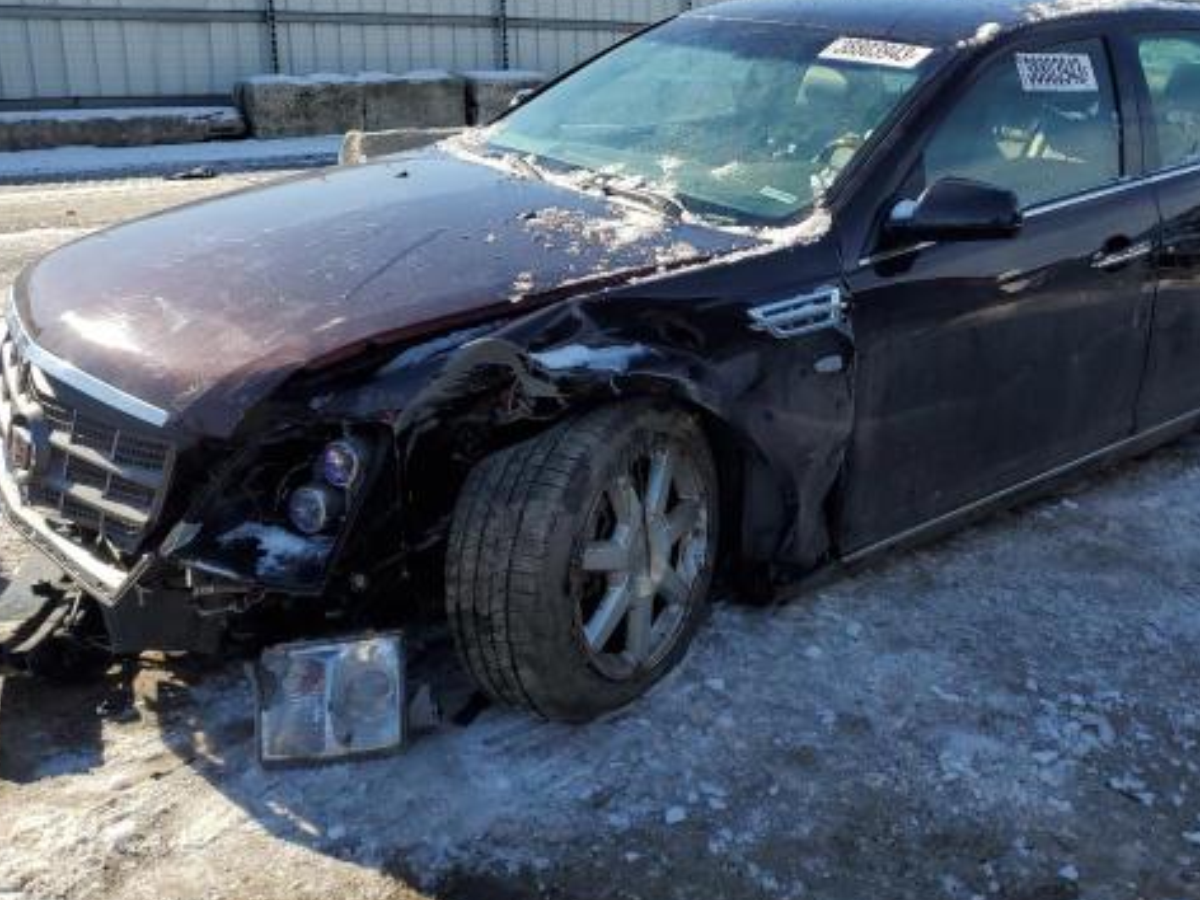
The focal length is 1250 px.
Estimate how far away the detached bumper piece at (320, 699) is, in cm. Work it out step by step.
Endpoints: (255, 699), (406, 699)
True size ~ 30.9 cm
Apparent size = 406 - 255 = 151 px
Distance from the camera = focal length * true size / apparent size = 1250 * 30.9 / 151 = 255.8 cm
